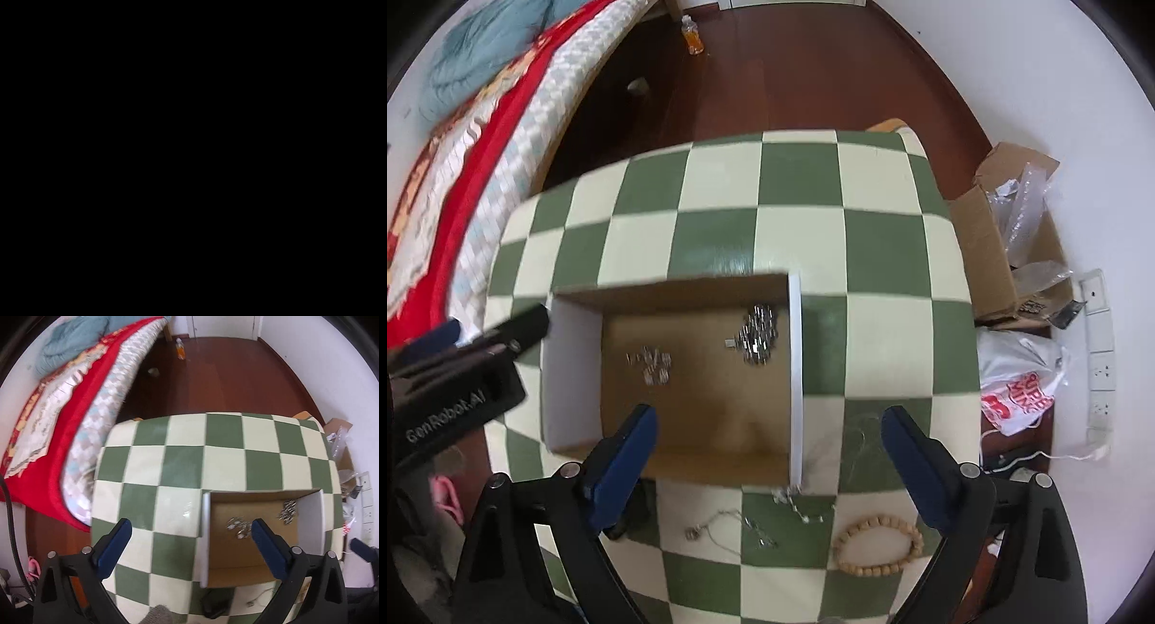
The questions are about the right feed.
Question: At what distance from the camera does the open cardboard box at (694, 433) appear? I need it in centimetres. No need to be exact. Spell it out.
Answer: twenty-two centimetres

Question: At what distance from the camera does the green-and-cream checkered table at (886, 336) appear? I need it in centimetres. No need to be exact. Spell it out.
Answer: twenty-two centimetres

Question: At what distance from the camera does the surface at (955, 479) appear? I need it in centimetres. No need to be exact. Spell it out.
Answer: six centimetres

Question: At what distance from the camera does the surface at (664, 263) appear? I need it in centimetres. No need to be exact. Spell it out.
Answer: twenty-four centimetres

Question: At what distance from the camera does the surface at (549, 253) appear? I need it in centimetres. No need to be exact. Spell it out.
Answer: twenty-six centimetres

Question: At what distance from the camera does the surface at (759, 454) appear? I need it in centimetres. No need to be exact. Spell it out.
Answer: twenty-one centimetres

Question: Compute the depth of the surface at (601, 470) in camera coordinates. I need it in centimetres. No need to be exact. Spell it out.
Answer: seven centimetres

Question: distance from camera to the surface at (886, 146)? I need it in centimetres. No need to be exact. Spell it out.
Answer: twenty-five centimetres

